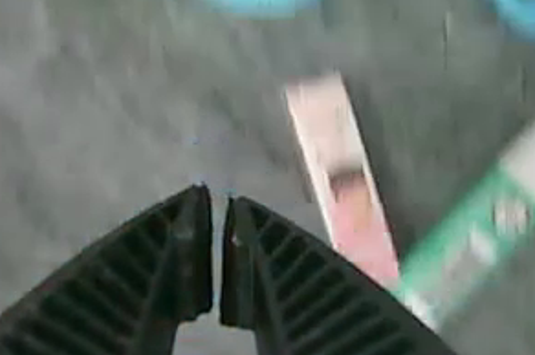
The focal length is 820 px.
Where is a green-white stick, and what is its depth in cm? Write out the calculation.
Pixel: (486, 205)
Endpoints: (470, 191), (523, 244)
Span in the image = √((523 - 470)² + (244 - 191)²) = 75 px
Actual span ≈ 2.0 cm
Distance from the camera = focal length × actual span / span in the image = 820 × 2.0 / 75 = 21.9 cm
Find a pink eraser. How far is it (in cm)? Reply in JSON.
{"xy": [334, 178], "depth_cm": 21.7}
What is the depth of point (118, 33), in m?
0.220
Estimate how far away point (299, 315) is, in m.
0.105
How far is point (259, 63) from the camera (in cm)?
22.6
